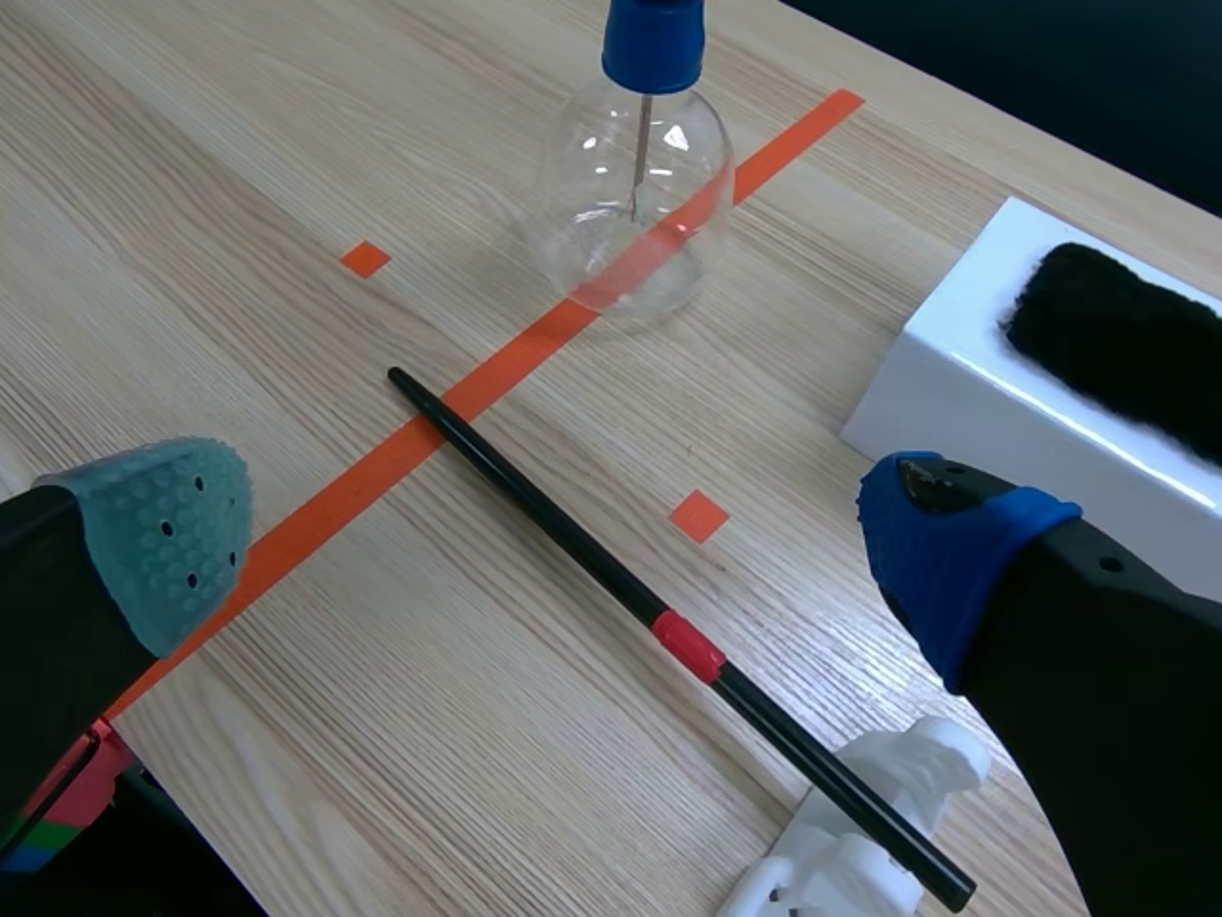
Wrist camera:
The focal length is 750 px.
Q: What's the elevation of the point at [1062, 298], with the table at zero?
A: roughly 0.081 metres
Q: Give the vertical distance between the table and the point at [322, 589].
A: roughly 0.000 metres
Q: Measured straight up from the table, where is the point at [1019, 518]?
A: roughly 0.212 metres
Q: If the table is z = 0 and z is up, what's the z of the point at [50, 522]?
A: roughly 0.210 metres
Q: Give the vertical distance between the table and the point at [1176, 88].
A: roughly 0.018 metres
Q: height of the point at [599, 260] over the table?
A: roughly 0.035 metres
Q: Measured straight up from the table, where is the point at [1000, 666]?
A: roughly 0.201 metres
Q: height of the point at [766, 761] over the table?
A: roughly 0.000 metres
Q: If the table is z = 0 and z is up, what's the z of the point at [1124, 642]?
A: roughly 0.219 metres
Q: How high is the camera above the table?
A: roughly 0.283 metres
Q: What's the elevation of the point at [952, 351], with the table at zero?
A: roughly 0.076 metres
